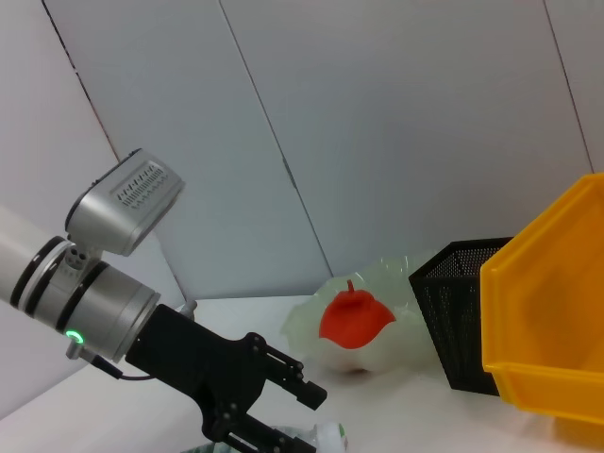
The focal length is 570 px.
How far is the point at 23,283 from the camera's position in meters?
0.395

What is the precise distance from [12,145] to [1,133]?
0.025 m

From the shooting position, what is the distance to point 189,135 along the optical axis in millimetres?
933

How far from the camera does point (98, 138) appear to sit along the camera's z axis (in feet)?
3.494

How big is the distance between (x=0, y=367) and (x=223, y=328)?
0.363 metres

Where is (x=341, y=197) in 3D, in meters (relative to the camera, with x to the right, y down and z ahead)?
(0.046, -0.042, 0.795)

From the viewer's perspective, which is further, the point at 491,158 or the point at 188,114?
the point at 188,114

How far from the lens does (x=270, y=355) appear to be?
438 millimetres

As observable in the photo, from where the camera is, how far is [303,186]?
2.720 feet

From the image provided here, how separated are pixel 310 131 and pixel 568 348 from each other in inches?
17.46

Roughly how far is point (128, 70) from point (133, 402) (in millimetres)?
533

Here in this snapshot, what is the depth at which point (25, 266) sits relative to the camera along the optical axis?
0.396 meters

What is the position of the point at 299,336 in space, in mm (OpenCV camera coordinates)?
(-9, 119, 627)

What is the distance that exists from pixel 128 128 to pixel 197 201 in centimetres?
18.4

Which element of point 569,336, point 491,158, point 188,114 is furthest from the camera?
point 188,114

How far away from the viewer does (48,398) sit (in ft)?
2.976

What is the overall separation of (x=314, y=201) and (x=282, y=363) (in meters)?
0.415

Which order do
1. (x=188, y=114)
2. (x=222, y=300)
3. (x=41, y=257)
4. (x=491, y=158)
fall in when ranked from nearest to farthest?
1. (x=41, y=257)
2. (x=491, y=158)
3. (x=188, y=114)
4. (x=222, y=300)

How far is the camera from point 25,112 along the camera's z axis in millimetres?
976

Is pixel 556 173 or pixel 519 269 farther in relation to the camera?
pixel 556 173

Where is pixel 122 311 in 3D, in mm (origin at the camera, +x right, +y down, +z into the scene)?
(-132, 60, 407)

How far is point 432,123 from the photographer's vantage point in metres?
0.659

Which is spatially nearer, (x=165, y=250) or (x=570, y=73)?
(x=570, y=73)
